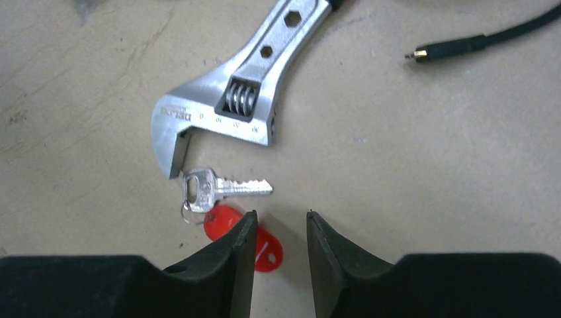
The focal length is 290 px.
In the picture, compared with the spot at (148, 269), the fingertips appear higher.
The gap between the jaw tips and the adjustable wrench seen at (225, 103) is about 64mm.
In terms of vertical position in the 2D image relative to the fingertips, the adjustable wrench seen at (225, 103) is further up.
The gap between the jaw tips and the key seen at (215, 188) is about 42mm.
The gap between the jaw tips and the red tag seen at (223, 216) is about 34mm.
